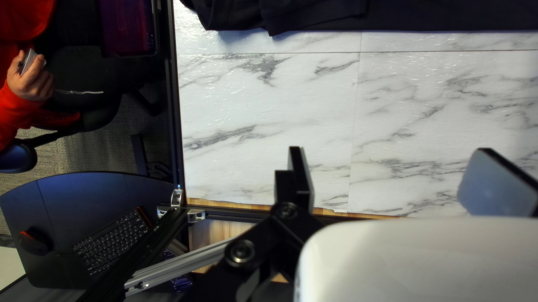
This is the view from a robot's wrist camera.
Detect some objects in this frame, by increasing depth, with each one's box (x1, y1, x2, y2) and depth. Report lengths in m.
black office chair: [0, 89, 161, 174], 0.789 m
black desk: [0, 172, 174, 289], 0.879 m
black keyboard: [73, 207, 152, 275], 0.885 m
black computer mouse: [18, 230, 51, 256], 0.921 m

